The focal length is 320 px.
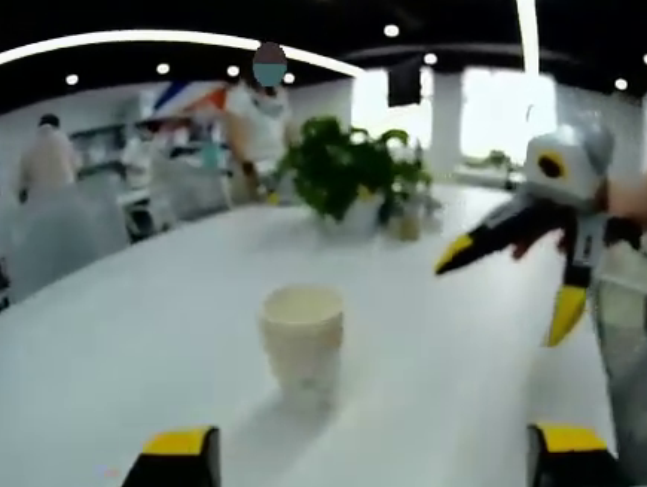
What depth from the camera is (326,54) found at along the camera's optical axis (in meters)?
4.937

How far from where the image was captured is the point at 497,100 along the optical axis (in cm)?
437.9

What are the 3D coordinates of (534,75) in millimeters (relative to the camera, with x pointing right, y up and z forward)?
(3278, 2989, 3850)

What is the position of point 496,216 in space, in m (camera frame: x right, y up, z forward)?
(0.164, 0.031, 0.274)

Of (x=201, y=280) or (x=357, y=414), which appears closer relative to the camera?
(x=357, y=414)

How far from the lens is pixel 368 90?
564.6 centimetres

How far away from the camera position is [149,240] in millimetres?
976

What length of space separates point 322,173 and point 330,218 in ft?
0.389

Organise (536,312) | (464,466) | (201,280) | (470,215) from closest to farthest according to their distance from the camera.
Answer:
(464,466) < (536,312) < (201,280) < (470,215)

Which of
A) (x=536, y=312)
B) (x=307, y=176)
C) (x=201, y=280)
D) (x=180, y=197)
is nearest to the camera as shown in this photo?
(x=536, y=312)

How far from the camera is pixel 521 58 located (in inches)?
154.31

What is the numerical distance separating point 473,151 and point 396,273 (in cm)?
512.4

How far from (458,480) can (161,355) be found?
0.388m

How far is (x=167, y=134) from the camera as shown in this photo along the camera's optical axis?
456.9 centimetres

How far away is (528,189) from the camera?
0.249 m

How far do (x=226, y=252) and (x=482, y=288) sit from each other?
58.9 cm

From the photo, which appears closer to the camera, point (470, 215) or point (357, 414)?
point (357, 414)

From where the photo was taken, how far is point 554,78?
3.681m

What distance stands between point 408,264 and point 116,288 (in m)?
0.651

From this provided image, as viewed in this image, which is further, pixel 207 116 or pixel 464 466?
pixel 207 116

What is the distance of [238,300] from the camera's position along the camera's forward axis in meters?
0.522

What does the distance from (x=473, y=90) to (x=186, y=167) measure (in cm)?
464.2

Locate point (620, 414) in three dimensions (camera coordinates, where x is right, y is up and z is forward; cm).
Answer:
(33.5, -18.0, 19.7)
